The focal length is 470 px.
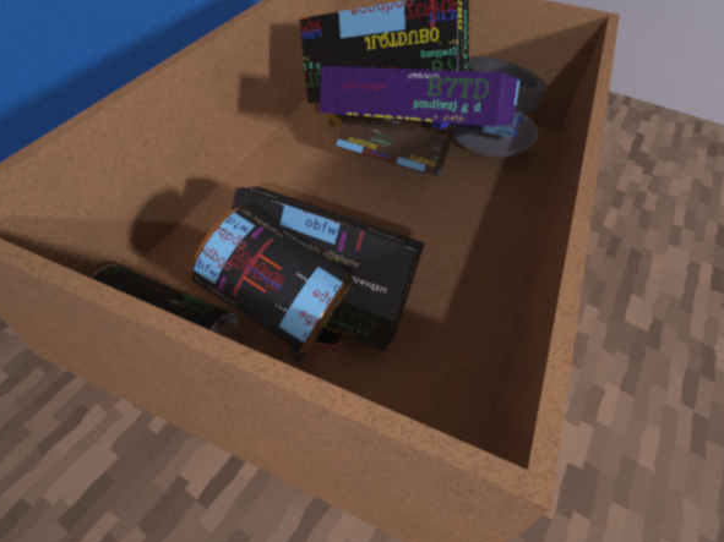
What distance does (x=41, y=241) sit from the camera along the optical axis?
374mm

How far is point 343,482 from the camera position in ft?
1.008

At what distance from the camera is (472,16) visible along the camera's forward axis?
62.0cm

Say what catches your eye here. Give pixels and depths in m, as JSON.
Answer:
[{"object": "can", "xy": [270, 277], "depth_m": 0.345}, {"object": "box", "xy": [420, 94], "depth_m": 0.382}]

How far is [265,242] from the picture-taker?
1.158ft

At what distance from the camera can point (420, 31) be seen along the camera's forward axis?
1.471 ft

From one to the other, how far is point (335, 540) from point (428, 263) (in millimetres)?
274

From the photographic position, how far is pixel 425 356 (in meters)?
0.439

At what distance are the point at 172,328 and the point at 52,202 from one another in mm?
205

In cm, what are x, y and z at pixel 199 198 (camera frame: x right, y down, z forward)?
(-19.3, -8.6, 54.9)

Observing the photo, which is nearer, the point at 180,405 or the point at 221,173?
the point at 180,405

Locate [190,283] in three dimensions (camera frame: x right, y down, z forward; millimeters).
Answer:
(-175, 12, 480)

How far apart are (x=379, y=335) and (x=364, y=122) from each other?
0.273 m

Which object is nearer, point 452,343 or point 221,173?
point 452,343

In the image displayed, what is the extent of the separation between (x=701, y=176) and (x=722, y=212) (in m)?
0.071

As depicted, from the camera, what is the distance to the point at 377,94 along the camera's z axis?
39.7 cm

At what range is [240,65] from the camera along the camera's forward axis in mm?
529
